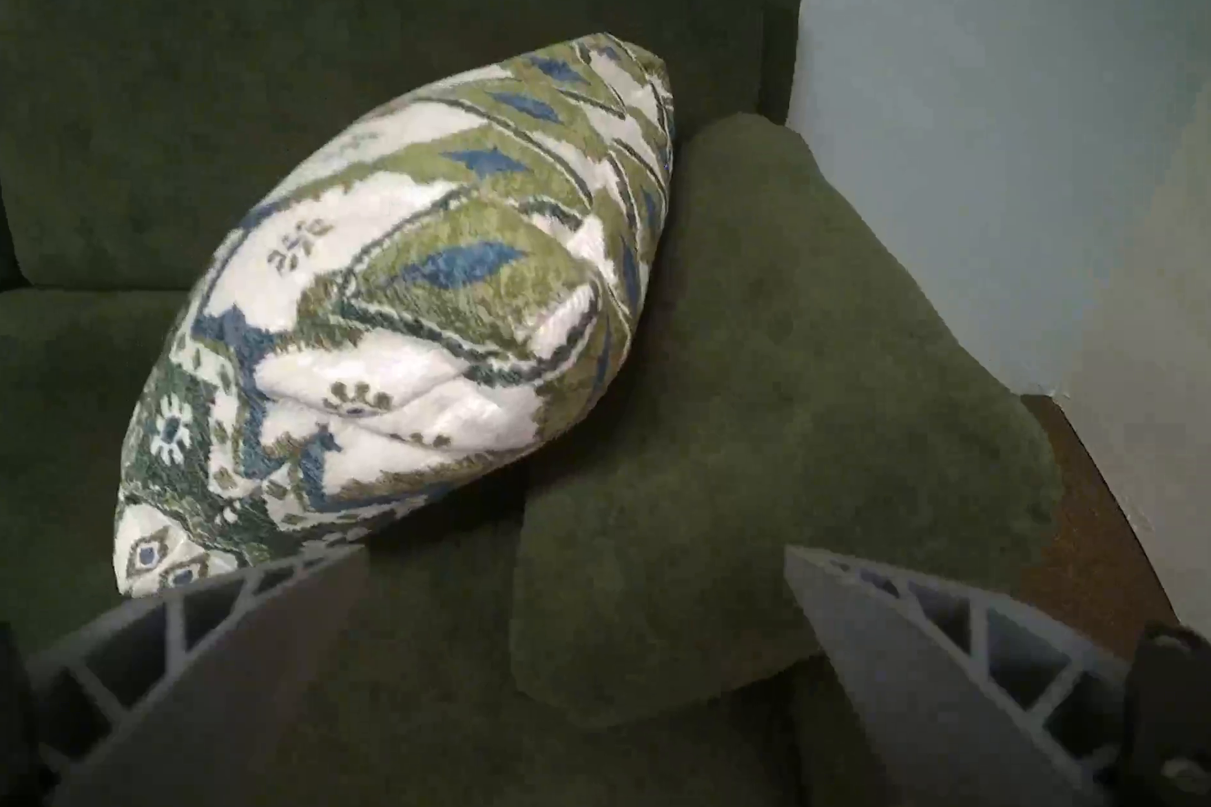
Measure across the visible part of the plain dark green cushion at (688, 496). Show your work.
Actual size ≈ 28.6 cm
Edges: (511, 645), (925, 299)
Apparent size = √((925 - 511)² + (645 - 299)²) = 540 px
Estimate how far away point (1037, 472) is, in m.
0.235
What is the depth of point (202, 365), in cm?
31.7
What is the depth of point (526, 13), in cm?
61.6
